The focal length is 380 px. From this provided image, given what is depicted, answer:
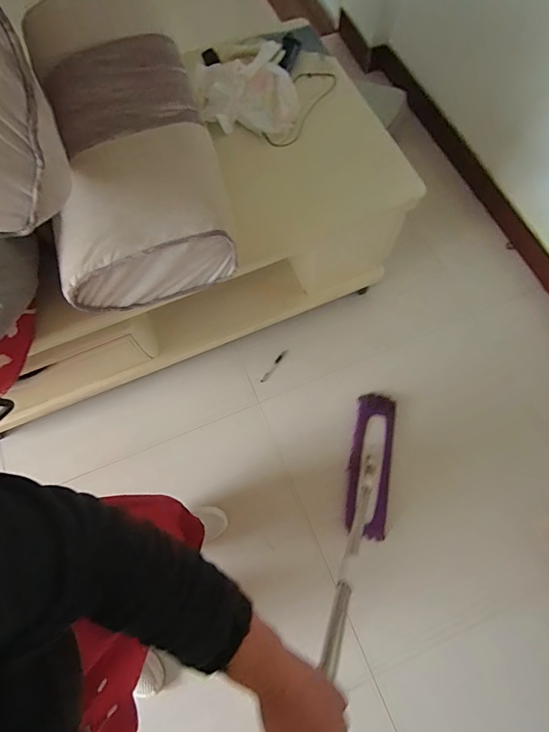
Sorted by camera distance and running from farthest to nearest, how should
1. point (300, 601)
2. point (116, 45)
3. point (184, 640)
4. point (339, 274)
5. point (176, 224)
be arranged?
point (339, 274), point (300, 601), point (116, 45), point (176, 224), point (184, 640)

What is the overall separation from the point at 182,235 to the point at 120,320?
307 mm

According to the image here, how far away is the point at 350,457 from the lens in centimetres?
120.9

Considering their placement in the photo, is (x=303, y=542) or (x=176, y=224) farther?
(x=303, y=542)

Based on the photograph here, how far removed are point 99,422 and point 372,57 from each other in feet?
5.91

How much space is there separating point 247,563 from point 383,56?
200.2 centimetres

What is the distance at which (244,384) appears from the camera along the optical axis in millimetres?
1269

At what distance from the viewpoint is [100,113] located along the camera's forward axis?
29.24 inches

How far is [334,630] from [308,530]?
2.105 feet

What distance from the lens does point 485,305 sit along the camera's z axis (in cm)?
150.5

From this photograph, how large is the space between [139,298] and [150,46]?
504 millimetres

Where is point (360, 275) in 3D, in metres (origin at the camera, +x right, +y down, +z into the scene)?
(0.273, -0.286, 1.214)

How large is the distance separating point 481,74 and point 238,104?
162.9 cm

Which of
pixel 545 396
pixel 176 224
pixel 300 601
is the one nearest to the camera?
pixel 176 224

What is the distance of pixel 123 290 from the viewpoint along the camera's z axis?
0.75m

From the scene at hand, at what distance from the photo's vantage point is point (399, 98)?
1557 mm

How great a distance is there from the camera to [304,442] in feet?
4.08

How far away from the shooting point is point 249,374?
1.27 metres

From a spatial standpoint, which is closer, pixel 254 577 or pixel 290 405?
pixel 254 577

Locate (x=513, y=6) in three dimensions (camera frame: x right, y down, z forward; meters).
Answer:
(1.026, -1.542, 1.652)

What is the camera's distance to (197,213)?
677 mm

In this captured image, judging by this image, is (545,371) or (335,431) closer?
(335,431)

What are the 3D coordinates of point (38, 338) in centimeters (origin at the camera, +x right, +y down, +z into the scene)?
(-50.4, -6.0, 82.2)
